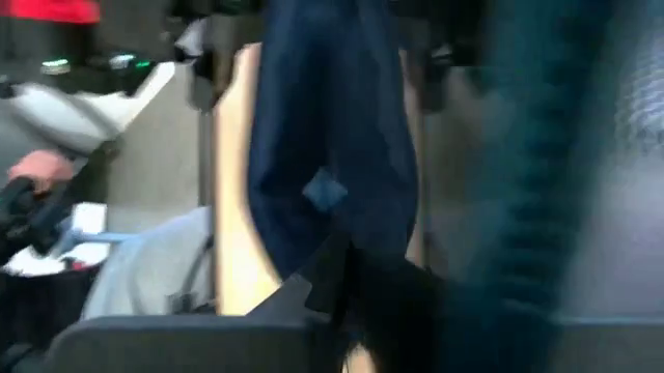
Query: closer one? point (95, 291) / point (458, 172)
Result: point (458, 172)
Query: closer one? point (438, 143) / point (151, 293)
Result: point (438, 143)
Query: closer one? point (642, 207) / point (244, 305)
Result: point (642, 207)
Query: How far into the scene is point (255, 18), counting from the camera? Use m.
Result: 0.213
